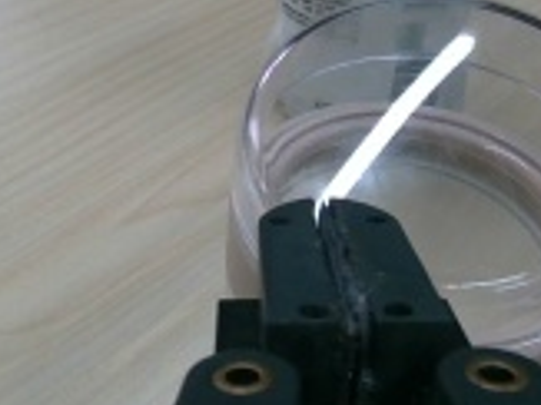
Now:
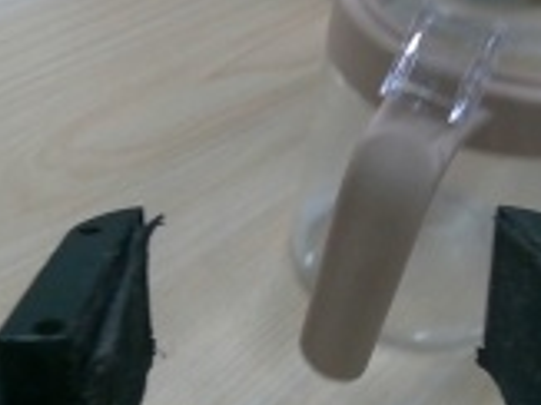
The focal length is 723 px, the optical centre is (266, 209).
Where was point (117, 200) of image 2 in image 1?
[22, 394]
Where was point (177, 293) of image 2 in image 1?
out of view
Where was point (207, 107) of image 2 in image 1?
[124, 260]
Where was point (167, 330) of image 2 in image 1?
out of view
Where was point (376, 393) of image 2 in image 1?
out of view
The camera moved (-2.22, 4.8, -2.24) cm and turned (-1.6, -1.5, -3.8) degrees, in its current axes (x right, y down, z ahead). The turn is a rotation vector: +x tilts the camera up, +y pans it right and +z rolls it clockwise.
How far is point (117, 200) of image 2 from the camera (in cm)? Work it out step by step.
Same point in image 1: (22, 394)
Lens distortion: small
With the camera's turn undone = (22, 394) rotated by (1.6, 1.5, 3.8) degrees = (34, 356)
Parallax in y = 356 - 200 = 156 px
Pixels from centre = 356 - 209 = 147 px
Depth = (focal length * move down - pixels from centre * move ahead) / parallax = (723 * 4.8 - 147 * (-2.24)) / 156 = (3470.4 - (-329.28)) / 156 = 3799.68 / 156 = 24.4 cm
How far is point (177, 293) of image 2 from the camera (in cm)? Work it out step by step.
Same point in image 1: out of view, so can't triangulate
Estimated depth ~ 21.8 cm
